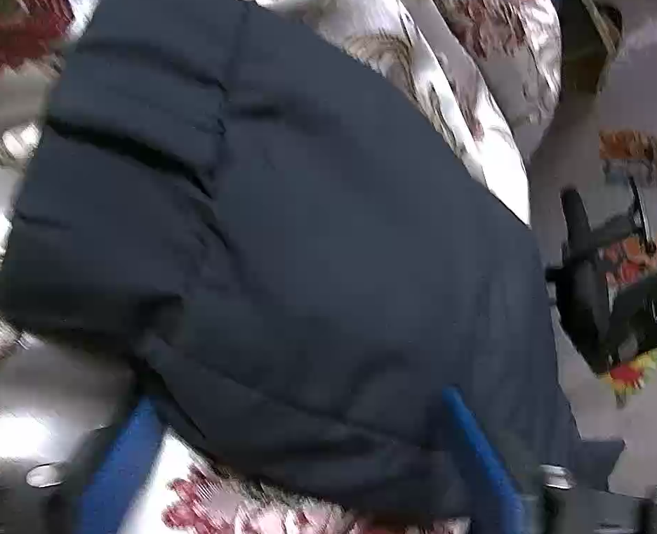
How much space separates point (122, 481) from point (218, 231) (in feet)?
0.196

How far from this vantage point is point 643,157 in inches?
55.85

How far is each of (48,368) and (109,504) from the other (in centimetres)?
3.7

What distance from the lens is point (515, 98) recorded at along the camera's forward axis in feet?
1.607

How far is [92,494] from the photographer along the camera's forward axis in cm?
6.3

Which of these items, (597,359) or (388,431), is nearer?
(388,431)

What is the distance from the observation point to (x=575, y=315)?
3.470 feet

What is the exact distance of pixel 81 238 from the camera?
78 mm

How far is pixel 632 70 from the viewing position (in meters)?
1.322

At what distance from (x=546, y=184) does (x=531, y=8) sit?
4.521 feet

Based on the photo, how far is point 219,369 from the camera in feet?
0.302

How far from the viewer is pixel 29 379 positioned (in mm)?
81

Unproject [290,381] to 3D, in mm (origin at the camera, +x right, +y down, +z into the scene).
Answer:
(-9, 27, 99)

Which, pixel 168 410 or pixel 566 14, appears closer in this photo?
pixel 168 410

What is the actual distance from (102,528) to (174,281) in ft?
0.178

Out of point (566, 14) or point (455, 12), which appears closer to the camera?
point (455, 12)

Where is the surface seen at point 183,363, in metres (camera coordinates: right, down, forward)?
(-0.032, 0.021, 0.089)
